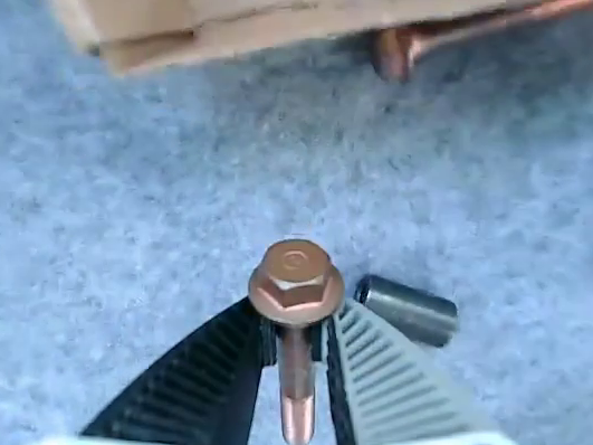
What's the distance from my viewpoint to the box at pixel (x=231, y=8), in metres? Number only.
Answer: 0.135
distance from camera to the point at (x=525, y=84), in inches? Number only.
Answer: 5.6
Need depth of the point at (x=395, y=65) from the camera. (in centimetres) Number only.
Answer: 13.1
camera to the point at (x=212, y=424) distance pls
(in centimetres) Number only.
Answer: 8.4
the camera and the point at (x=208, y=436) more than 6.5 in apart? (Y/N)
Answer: N
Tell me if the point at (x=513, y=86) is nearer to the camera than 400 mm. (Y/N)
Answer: Y
